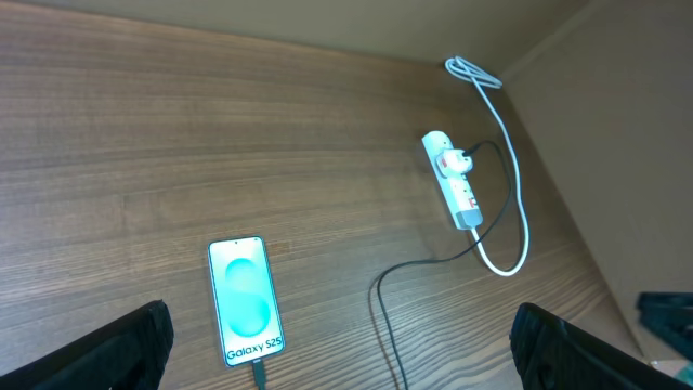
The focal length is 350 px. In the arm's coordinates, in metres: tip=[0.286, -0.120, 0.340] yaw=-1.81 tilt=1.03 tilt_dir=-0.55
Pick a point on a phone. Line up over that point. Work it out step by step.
Phone: at (251, 332)
Spot straight below the gripper: (193, 367)
Offset right in the image ≈ 0.057 m
Offset up in the image ≈ 0.040 m
Image right, in the arm's axes = (cos(yaw), sin(yaw)) = (cos(-1.81), sin(-1.81)) = (-0.237, -0.972)
Image up, in the arm's axes = (-sin(yaw), cos(yaw)) = (0.972, -0.237)
Move = offset right × image right + offset up × image up = 0.057 × (-0.237, -0.972) + 0.040 × (0.972, -0.237) = (0.025, -0.065) m
Goal = tip + move = (0.286, -0.120) + (0.025, -0.065) = (0.311, -0.185) m
Distance to move = √(0.025² + (-0.065)²) = 0.070 m
Lined up already (within 0.02 m)? 0.070 ≥ 0.02, so no
